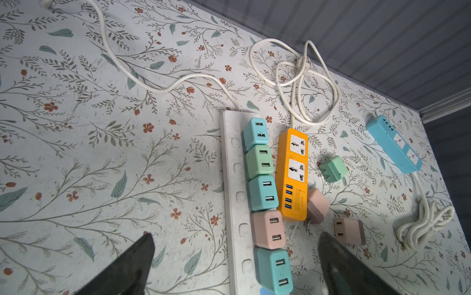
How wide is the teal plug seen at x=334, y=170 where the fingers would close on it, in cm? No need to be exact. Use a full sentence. The span of the teal plug seen at x=334, y=170 from edge to edge is 5 cm.
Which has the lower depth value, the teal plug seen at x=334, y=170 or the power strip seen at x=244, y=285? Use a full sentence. For the teal plug seen at x=334, y=170 versus the power strip seen at x=244, y=285, closer to the camera is the power strip.
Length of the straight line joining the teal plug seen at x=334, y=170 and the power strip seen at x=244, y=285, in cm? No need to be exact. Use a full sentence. A straight line from the teal plug seen at x=334, y=170 to the power strip seen at x=244, y=285 would be 26 cm long.
